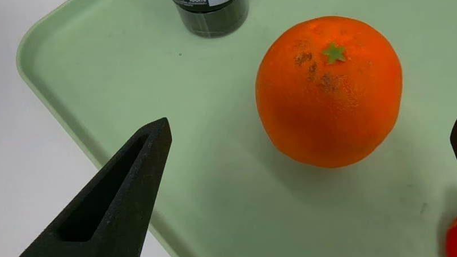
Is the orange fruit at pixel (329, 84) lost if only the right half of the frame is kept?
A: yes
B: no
B: no
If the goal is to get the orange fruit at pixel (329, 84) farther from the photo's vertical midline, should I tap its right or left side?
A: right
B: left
B: left
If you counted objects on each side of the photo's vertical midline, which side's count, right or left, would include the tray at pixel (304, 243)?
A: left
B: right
B: right
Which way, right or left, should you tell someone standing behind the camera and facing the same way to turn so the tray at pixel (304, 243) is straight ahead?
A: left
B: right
B: right
